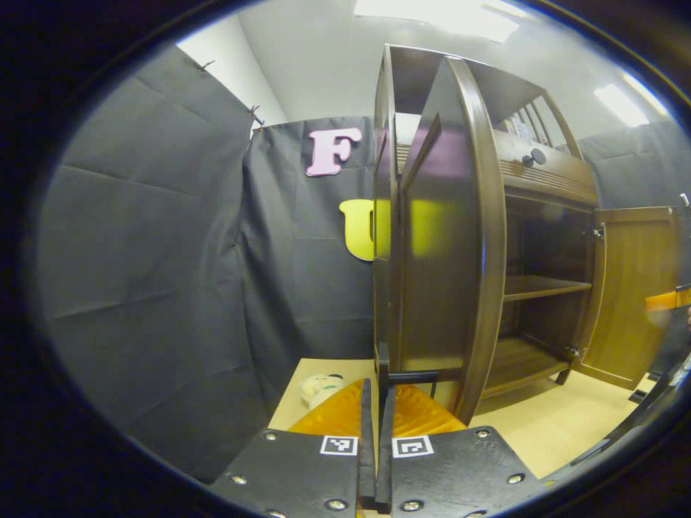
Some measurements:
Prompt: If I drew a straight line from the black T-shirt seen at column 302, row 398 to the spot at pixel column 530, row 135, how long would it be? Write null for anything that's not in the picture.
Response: null

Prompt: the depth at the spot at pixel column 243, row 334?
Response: 39.9 inches

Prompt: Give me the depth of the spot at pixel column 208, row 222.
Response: 37.8 inches

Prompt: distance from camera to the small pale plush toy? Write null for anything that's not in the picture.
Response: 21.6 inches

